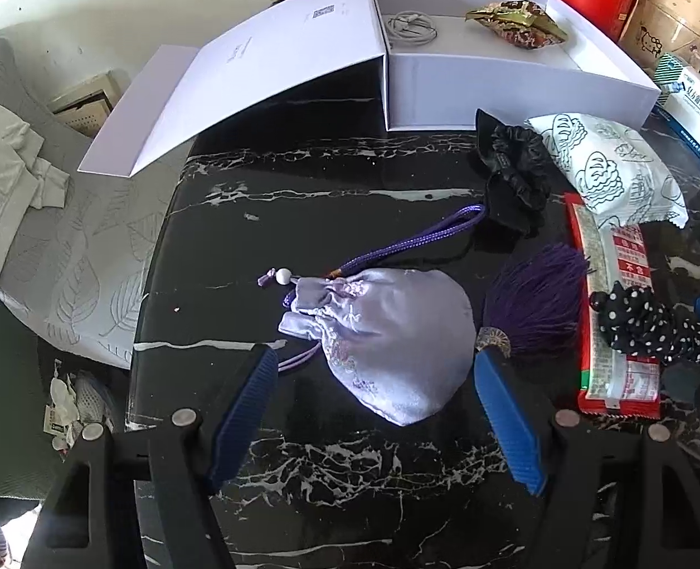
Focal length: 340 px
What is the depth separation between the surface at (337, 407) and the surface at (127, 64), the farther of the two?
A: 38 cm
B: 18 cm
A
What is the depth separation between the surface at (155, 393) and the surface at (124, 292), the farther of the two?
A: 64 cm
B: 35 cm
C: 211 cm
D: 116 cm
B
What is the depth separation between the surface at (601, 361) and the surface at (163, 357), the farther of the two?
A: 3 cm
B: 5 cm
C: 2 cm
A
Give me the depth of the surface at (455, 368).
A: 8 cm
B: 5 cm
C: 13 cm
C
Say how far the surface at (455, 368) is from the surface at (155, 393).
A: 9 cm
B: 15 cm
B
